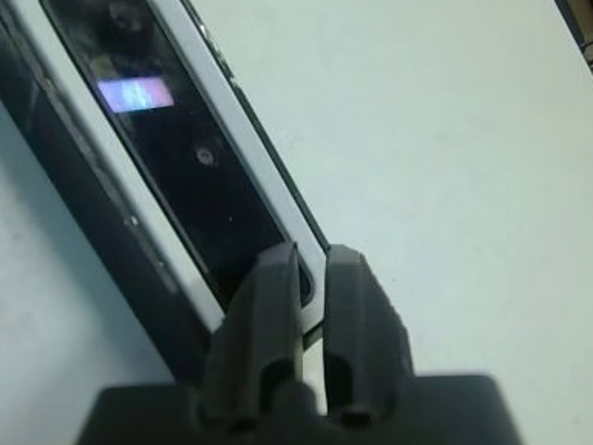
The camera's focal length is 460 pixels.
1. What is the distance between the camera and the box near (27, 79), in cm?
Around 9.9 cm.
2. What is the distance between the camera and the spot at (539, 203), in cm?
Around 30.4 cm.
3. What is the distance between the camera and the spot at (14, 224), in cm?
Around 10.2 cm.
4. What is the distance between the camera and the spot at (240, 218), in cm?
Around 11.3 cm.
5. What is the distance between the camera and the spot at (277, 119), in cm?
Around 16.8 cm.
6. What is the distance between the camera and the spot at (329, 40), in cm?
Around 21.1 cm.
